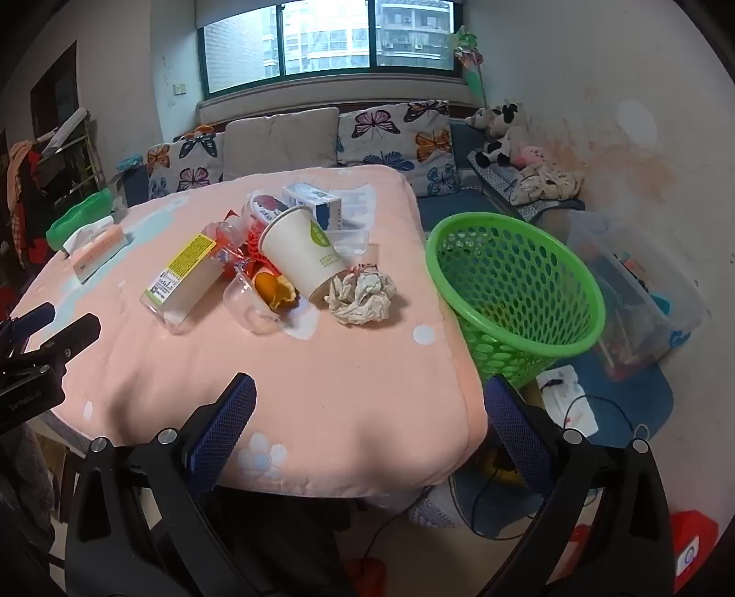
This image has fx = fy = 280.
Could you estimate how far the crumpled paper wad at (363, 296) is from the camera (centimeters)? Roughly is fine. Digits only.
26
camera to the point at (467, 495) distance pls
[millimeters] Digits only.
389
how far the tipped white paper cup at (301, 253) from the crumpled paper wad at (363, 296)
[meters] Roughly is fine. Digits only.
0.07
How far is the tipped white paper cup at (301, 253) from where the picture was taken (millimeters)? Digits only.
269
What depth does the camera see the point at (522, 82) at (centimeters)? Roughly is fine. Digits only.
97
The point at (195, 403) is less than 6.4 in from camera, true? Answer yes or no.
no
